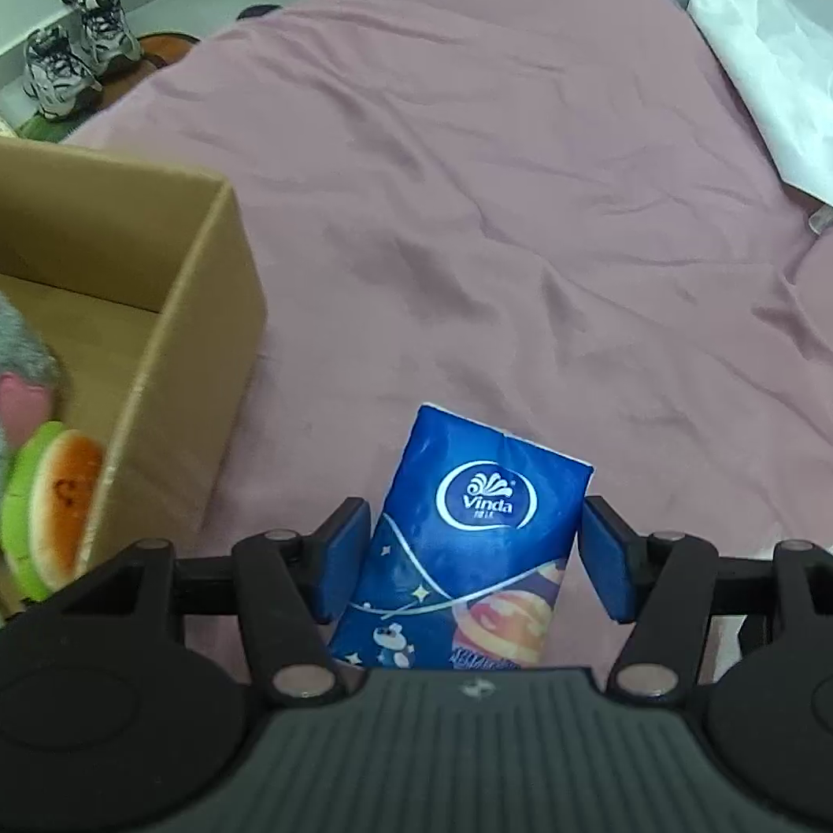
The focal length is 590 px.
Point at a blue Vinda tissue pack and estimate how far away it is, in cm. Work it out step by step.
Pixel: (472, 538)
Opposite edges: (375, 528), (556, 596)
Size in pixels = √((556 - 375)² + (596 - 528)²) = 193 px
Real size ≈ 4.8 cm
Depth = focal length × real size / size in pixels = 590 × 4.8 / 193 = 14.7 cm
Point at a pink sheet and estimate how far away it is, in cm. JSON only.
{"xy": [516, 205], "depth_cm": 29.1}
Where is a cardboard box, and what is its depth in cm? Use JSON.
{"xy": [127, 261], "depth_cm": 19.3}
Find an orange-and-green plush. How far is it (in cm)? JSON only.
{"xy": [52, 478], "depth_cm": 15.1}
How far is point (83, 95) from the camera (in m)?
0.78
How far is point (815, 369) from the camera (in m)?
0.29
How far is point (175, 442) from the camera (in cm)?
15.2
